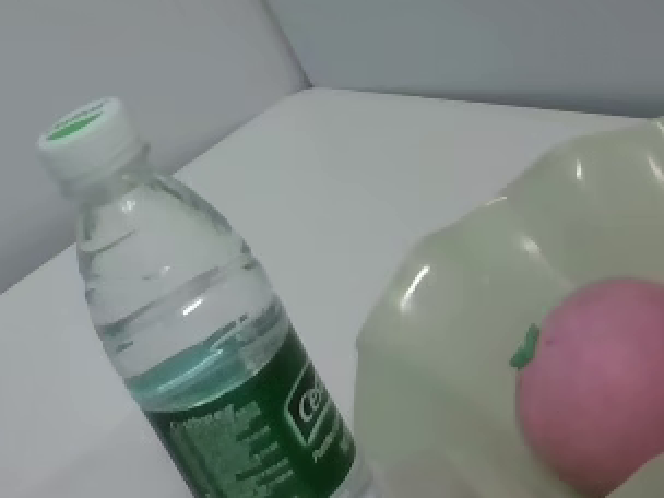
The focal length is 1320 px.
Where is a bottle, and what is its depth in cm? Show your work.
Position in the image: (199, 339)
Edge pixels: (128, 383), (280, 301)
Apparent size = √((280 − 128)² + (383 − 301)²) = 173 px
Real size ≈ 5.7 cm
Depth = focal length × real size / apparent size = 1320 × 5.7 / 173 = 43.5 cm
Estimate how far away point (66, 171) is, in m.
0.417
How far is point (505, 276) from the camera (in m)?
0.511
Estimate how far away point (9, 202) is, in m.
0.883
